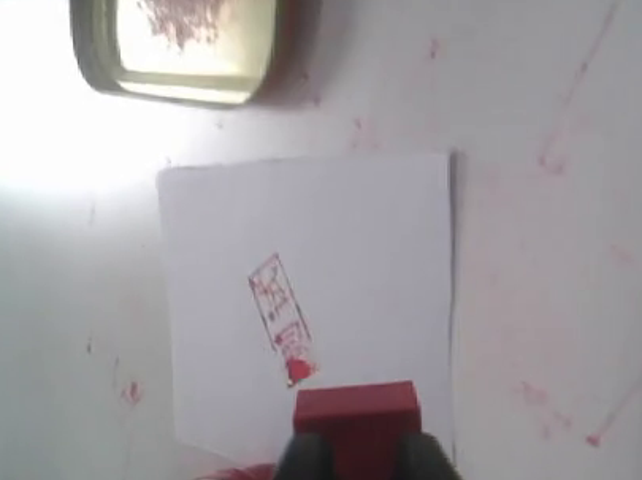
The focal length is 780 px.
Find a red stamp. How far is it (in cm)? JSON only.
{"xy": [279, 312], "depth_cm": 23.7}
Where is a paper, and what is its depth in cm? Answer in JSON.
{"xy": [308, 268], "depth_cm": 22.4}
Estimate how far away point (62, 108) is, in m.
0.334
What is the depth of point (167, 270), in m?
0.285
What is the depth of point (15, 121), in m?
0.374
